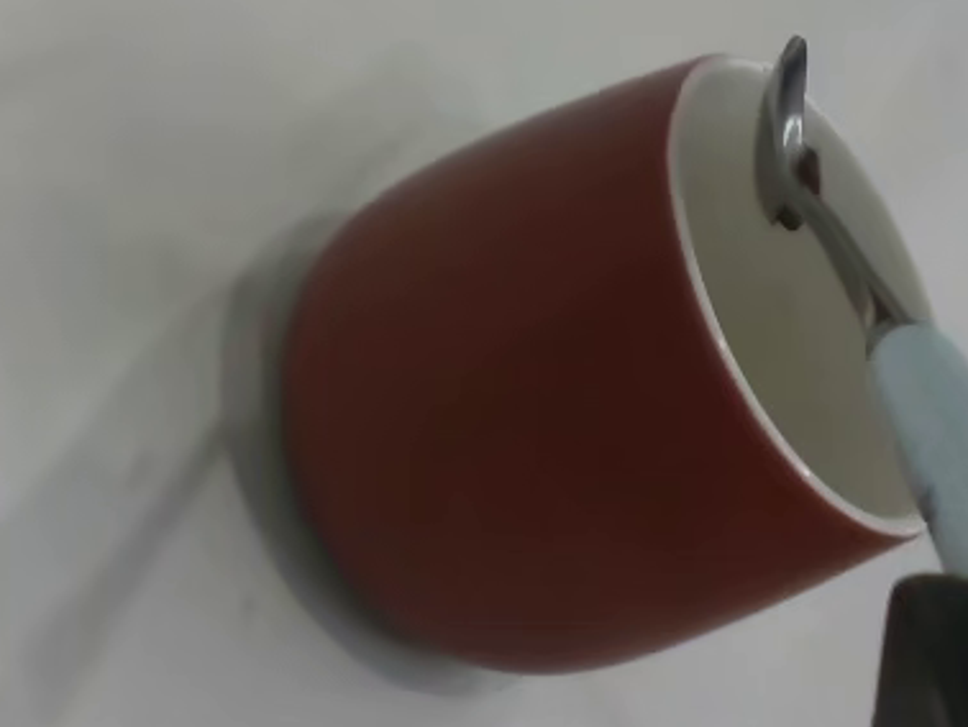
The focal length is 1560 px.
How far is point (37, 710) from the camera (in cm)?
22.0
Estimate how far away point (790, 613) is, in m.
0.377
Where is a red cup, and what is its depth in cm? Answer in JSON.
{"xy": [585, 426], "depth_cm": 22.6}
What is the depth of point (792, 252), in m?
0.273
